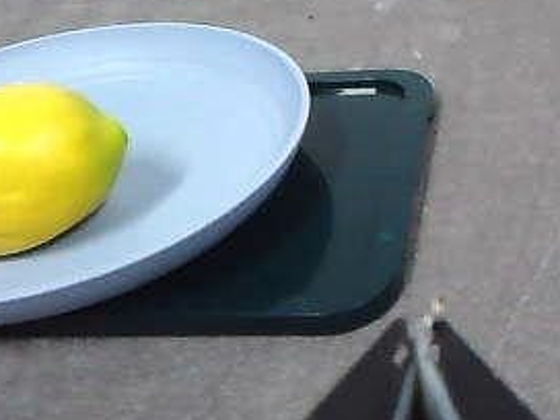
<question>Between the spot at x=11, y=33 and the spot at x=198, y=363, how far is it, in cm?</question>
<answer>approximately 30.3 cm</answer>
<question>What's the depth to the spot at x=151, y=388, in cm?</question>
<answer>approximately 30.2 cm</answer>
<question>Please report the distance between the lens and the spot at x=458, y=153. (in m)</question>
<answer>approximately 0.373 m</answer>
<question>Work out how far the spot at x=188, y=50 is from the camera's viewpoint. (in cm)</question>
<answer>approximately 43.1 cm</answer>
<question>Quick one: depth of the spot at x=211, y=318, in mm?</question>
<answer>approximately 315 mm</answer>
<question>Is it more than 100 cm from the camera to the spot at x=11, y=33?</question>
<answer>no</answer>
